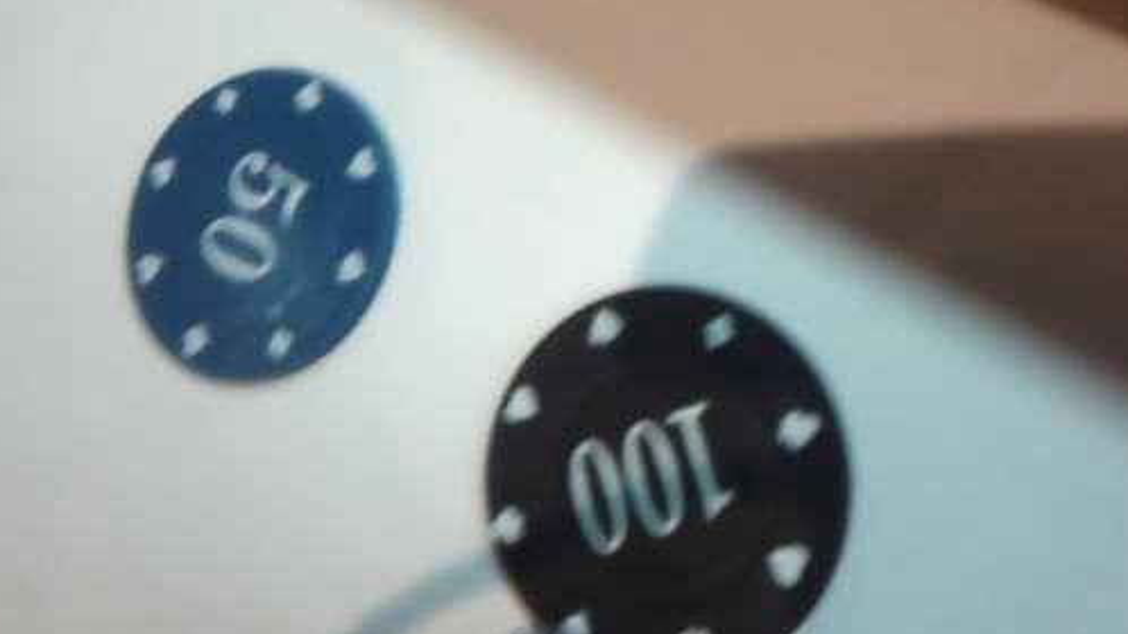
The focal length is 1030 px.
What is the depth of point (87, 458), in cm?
13.2
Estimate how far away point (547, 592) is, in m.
0.11
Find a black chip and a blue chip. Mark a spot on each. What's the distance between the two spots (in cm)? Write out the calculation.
Black chip: pixel (669, 463), depth ~ 10.5 cm
Blue chip: pixel (266, 202), depth ~ 12.7 cm
Gap across the image ~ 5.6 cm
Depth gap = 12.7 - 10.5 = 2.2 cm
Straight-line distance = sqrt(gap across the image**2 + depth gap**2) = sqrt(5.6**2 + 2.2**2) = 6.0 cm
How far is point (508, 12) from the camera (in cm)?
12.1
